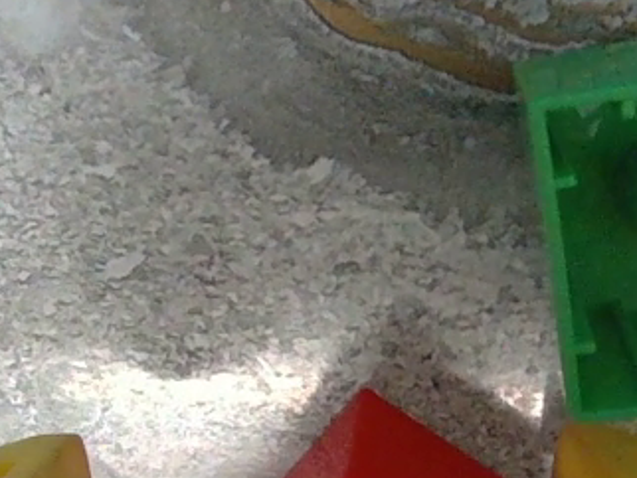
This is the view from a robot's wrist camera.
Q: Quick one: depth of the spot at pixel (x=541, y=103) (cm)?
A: Approx. 6.3 cm.
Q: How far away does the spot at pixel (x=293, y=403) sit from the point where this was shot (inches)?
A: Approx. 4.2 in.
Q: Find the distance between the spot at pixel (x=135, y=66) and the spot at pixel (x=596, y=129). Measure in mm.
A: Approx. 53 mm.
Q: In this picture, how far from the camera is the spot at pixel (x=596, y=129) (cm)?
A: Approx. 8.1 cm.
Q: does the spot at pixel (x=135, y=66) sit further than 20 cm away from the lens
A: Nope.
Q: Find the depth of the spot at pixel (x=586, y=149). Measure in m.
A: Approx. 0.082 m.
